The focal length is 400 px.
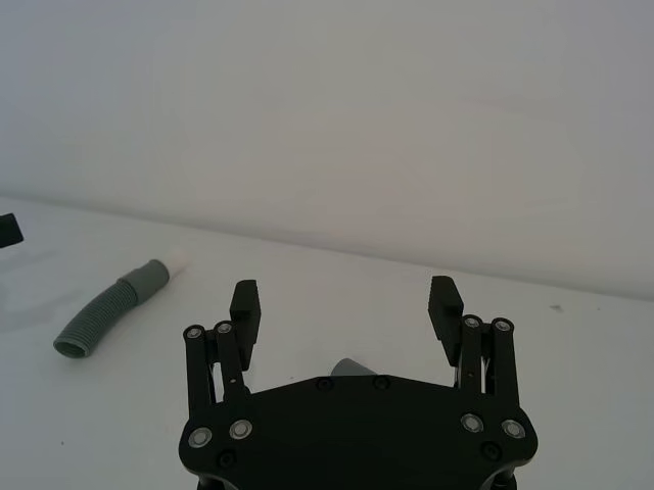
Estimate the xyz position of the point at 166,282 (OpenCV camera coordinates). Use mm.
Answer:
(-149, 34, 366)

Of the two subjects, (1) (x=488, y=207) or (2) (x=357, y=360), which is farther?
(1) (x=488, y=207)

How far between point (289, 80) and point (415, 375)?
274mm

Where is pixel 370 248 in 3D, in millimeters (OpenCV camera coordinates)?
(46, 4, 447)

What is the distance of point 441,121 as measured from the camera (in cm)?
34.8

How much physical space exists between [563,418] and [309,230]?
0.292m

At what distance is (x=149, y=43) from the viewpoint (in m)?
0.376

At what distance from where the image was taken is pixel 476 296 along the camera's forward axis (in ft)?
1.257

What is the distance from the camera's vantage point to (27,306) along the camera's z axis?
34.1cm

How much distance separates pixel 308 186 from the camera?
1.388ft

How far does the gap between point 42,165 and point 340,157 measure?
36.5 cm

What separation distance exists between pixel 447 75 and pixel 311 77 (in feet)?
0.382

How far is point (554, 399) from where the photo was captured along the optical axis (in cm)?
28.9

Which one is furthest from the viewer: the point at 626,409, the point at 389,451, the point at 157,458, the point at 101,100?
the point at 101,100

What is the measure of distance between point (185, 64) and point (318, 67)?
13.2 cm

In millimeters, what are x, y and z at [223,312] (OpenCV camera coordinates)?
(-91, 59, 346)

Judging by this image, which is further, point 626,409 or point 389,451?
point 626,409

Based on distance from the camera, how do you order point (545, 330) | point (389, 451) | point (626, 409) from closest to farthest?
point (389, 451) < point (626, 409) < point (545, 330)

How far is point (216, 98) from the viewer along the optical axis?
1.282ft

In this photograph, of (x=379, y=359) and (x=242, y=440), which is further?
(x=379, y=359)

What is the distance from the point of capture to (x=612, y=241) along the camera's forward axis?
1.204 feet

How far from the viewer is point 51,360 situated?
0.978ft

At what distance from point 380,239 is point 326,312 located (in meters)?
0.120
